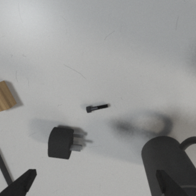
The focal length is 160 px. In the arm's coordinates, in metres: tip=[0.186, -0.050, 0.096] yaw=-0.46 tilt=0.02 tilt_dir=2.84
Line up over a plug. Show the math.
Plug: pixel (62, 143)
Going straight down, the gripper lands at: (102, 108)
Gap right in the picture ≈ -0.055 m
Gap up in the picture ≈ -0.038 m
Picture right, in the arm's axes = (cos(yaw), sin(yaw)) = (cos(-0.46), sin(-0.46)) = (0.896, -0.444)
Picture up, in the arm's axes = (-sin(yaw), cos(yaw)) = (0.444, 0.896)
Move = gap right × picture right + gap up × picture up = -0.055 × (0.896, -0.444) + (-0.038) × (0.444, 0.896) = (-0.066, -0.010) m
New position = tip + move = (0.186, -0.050) + (-0.066, -0.010) = (0.120, -0.060) m
Distance to move = √((-0.066)² + (-0.010)²) = 0.067 m
Already lined up (within 0.02 m)? 0.067 ≥ 0.02, so no
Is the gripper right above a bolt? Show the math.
Bolt: pixel (96, 108)
Going straight down, the gripper lands at: (102, 108)
Gap right in the picture ≈ -0.010 m
Gap up in the picture ≈ 0.004 m
Picture right, in the arm's axes = (cos(yaw), sin(yaw)) = (cos(-0.46), sin(-0.46)) = (0.896, -0.444)
Picture up, in the arm's axes = (-sin(yaw), cos(yaw)) = (0.444, 0.896)
Move = gap right × picture right + gap up × picture up = -0.010 × (0.896, -0.444) + 0.004 × (0.444, 0.896) = (-0.007, 0.008) m
New position = tip + move = (0.186, -0.050) + (-0.007, 0.008) = (0.179, -0.042) m
Distance to move = √((-0.007)² + 0.008²) = 0.011 m
Lined up (within 0.02 m)? 0.011 < 0.02, so yes
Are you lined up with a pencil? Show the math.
Pencil: pixel (1, 164)
Going straight down, the gripper lands at: (102, 108)
Gap right in the picture ≈ -0.177 m
Gap up in the picture ≈ -0.107 m
Picture right, in the arm's axes = (cos(yaw), sin(yaw)) = (cos(-0.46), sin(-0.46)) = (0.896, -0.444)
Picture up, in the arm's axes = (-sin(yaw), cos(yaw)) = (0.444, 0.896)
Move = gap right × picture right + gap up × picture up = -0.177 × (0.896, -0.444) + (-0.107) × (0.444, 0.896) = (-0.206, -0.017) m
New position = tip + move = (0.186, -0.050) + (-0.206, -0.017) = (-0.020, -0.067) m
Distance to move = √((-0.206)² + (-0.017)²) = 0.207 m
Lined up (within 0.02 m)? 0.207 ≥ 0.02, so no
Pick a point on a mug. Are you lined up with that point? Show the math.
Mug: pixel (179, 169)
Going straight down, the gripper lands at: (102, 108)
Gap right in the picture ≈ 0.095 m
Gap up in the picture ≈ -0.048 m
Picture right, in the arm's axes = (cos(yaw), sin(yaw)) = (cos(-0.46), sin(-0.46)) = (0.896, -0.444)
Picture up, in the arm's axes = (-sin(yaw), cos(yaw)) = (0.444, 0.896)
Move = gap right × picture right + gap up × picture up = 0.095 × (0.896, -0.444) + (-0.048) × (0.444, 0.896) = (0.064, -0.085) m
New position = tip + move = (0.186, -0.050) + (0.064, -0.085) = (0.250, -0.135) m
Distance to move = √(0.064² + (-0.085)²) = 0.106 m
Lined up (within 0.02 m)? 0.106 ≥ 0.02, so no
